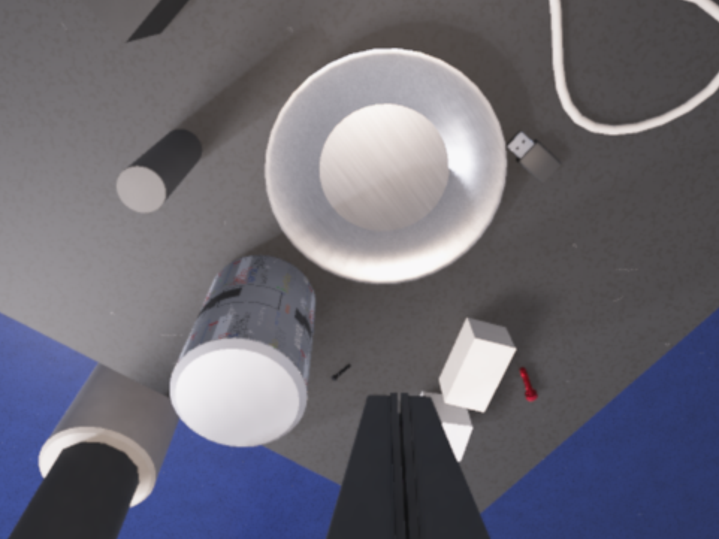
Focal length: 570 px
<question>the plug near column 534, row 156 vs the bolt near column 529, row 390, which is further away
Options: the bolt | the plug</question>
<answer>the bolt</answer>
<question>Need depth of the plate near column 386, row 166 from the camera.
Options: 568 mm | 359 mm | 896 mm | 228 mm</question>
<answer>359 mm</answer>
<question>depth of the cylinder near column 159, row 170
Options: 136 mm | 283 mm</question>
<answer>283 mm</answer>
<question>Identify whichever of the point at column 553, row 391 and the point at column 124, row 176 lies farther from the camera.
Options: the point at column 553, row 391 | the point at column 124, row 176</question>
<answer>the point at column 553, row 391</answer>
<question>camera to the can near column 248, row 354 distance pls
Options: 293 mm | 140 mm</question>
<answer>293 mm</answer>
